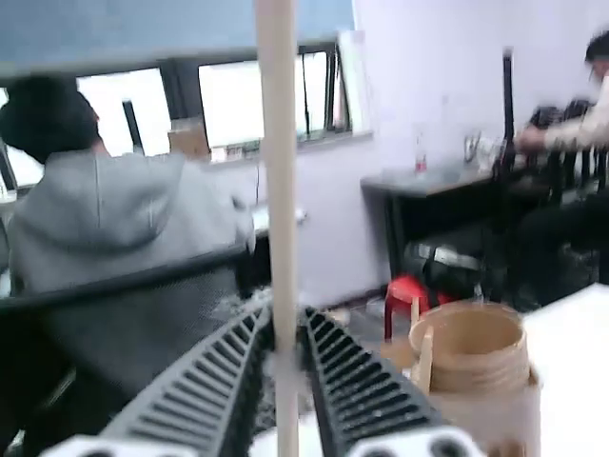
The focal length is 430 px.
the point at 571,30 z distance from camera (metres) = 2.72
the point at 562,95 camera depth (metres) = 2.78
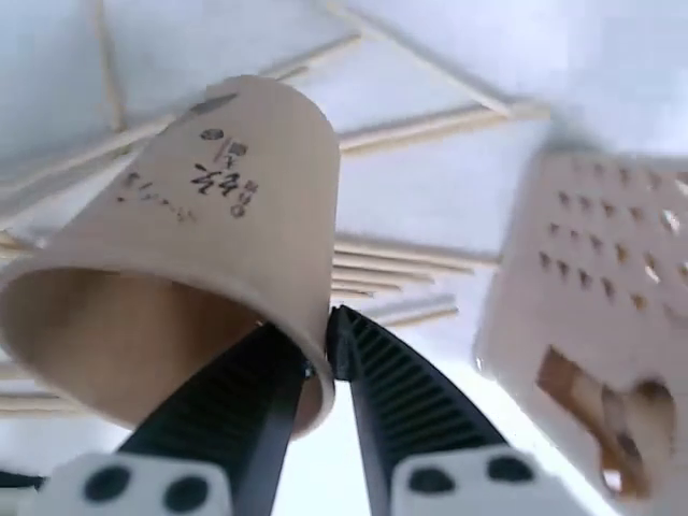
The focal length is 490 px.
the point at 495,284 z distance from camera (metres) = 0.27
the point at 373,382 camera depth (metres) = 0.10
